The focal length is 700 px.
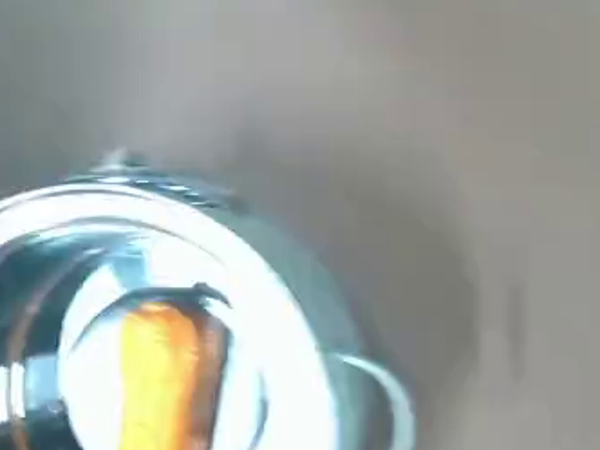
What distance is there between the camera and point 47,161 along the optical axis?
1.671 feet

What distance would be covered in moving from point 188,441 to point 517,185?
26.1cm

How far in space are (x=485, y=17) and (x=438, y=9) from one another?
3.1 centimetres

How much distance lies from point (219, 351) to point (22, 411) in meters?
0.126

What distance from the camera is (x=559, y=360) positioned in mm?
433

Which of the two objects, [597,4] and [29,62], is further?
[29,62]

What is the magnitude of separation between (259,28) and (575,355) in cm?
29.9

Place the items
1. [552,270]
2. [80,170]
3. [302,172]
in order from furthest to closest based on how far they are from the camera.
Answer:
[80,170], [302,172], [552,270]

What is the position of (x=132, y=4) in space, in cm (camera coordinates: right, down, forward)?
(-10.9, -14.5, 50.4)

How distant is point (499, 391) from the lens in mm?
440

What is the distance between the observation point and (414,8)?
46.6 cm

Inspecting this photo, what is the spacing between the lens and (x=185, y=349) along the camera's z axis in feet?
1.342

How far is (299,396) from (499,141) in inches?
8.78

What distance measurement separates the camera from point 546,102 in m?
0.445

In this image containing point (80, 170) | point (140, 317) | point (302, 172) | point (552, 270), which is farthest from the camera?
point (80, 170)

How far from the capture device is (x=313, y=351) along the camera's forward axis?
0.324 m

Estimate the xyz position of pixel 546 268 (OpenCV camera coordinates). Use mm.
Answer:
(160, 28, 439)

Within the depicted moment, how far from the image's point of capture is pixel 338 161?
18.50 inches

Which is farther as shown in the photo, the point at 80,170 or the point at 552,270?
the point at 80,170

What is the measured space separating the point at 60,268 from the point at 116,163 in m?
0.092

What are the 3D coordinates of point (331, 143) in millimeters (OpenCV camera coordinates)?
(22, -53, 472)

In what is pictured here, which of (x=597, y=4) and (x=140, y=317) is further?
(x=597, y=4)

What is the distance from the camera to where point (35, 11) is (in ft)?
1.695
